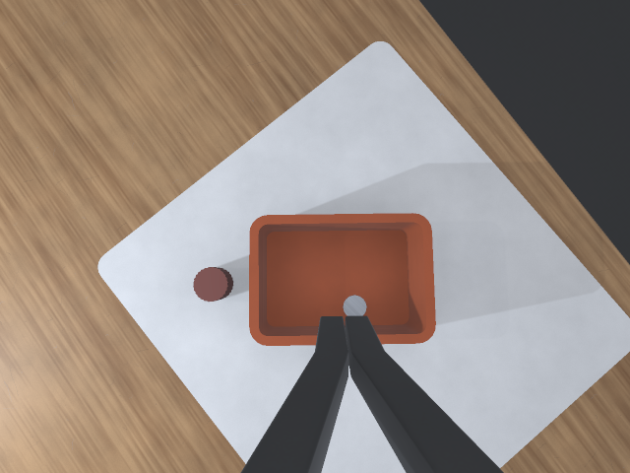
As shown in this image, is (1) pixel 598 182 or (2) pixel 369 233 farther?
(1) pixel 598 182

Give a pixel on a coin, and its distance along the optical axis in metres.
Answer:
(354, 305), 0.366 metres

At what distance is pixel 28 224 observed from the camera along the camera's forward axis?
37.5cm

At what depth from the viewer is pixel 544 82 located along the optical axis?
3.766ft

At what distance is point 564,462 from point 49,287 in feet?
1.613

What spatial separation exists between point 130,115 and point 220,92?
3.48 inches

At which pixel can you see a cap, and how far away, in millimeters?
(213, 284), 346 millimeters

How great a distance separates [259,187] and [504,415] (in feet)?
1.000

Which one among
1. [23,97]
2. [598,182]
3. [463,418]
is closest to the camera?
[463,418]

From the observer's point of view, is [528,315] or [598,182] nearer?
[528,315]

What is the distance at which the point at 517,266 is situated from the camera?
0.375 m

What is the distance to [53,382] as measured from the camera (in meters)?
0.362

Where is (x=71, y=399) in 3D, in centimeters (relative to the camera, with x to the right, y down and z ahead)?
(-21.8, 14.6, 36.1)

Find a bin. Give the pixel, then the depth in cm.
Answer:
(338,269), 37.0 cm

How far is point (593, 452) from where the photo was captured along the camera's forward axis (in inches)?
14.20

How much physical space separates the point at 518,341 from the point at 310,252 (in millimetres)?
207

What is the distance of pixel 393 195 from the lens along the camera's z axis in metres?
0.380

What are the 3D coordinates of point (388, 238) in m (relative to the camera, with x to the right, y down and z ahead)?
(0.068, 0.002, 0.373)

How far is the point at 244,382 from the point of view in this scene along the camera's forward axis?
0.363 metres

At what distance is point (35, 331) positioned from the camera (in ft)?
1.202
